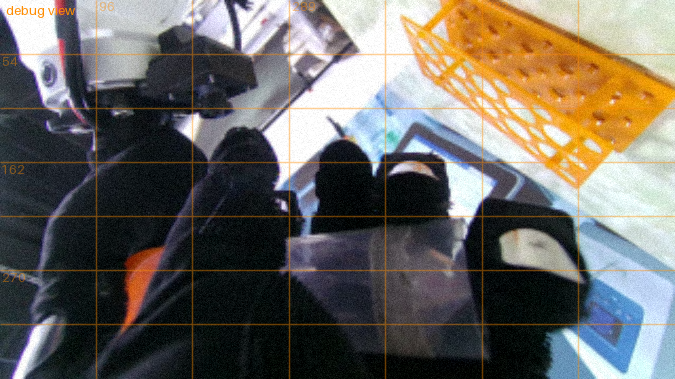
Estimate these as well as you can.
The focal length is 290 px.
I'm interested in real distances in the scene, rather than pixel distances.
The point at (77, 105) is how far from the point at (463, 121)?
About 59 cm, straight-line.

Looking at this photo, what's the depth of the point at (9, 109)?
The point at (9, 109) sits about 253 cm away.

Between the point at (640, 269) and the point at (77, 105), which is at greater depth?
The point at (640, 269), it's more distant.

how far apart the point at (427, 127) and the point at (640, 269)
They're about 59 cm apart.

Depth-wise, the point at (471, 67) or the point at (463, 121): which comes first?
The point at (471, 67), I think.

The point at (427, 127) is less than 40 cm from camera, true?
no

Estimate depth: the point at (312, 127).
Its depth is about 128 cm.

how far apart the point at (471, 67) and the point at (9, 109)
About 385 cm apart.

